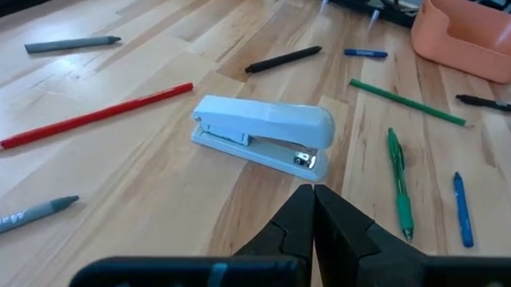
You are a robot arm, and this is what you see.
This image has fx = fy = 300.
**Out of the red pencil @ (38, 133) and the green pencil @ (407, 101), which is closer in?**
The red pencil

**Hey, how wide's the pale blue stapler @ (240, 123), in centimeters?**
5.2 centimeters

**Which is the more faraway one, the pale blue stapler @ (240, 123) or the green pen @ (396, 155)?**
The green pen

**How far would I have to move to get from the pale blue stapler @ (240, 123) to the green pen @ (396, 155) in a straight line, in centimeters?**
16.5 centimeters

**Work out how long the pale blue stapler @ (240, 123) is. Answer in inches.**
4.4 inches

